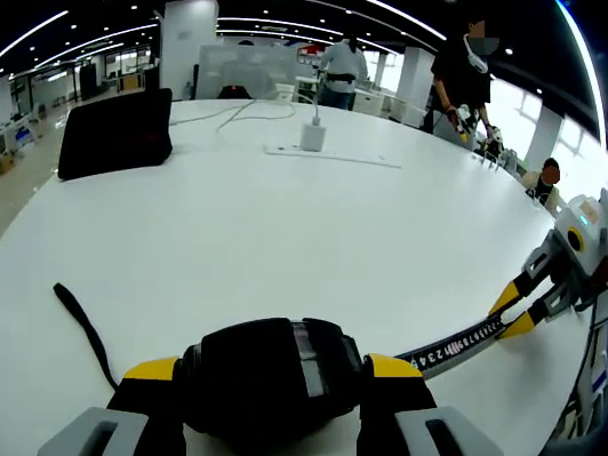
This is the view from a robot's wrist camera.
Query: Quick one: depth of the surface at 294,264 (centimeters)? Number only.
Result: 22.8
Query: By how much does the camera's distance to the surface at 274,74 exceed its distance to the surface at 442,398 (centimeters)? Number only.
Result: 77.8
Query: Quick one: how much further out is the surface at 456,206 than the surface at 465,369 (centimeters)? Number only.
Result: 27.5
